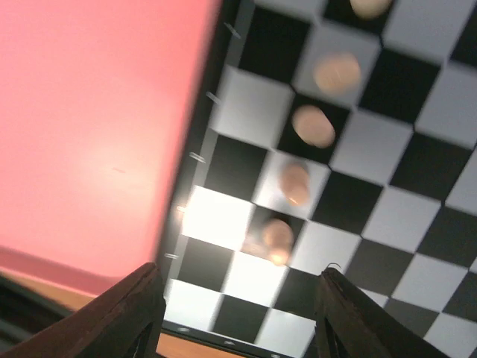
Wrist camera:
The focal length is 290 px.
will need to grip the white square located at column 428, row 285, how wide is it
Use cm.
~3.1 cm.
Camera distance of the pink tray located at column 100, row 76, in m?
~0.159 m.
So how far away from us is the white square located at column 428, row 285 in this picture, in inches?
~6.6 in.
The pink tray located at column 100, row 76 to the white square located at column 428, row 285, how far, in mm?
~221 mm.
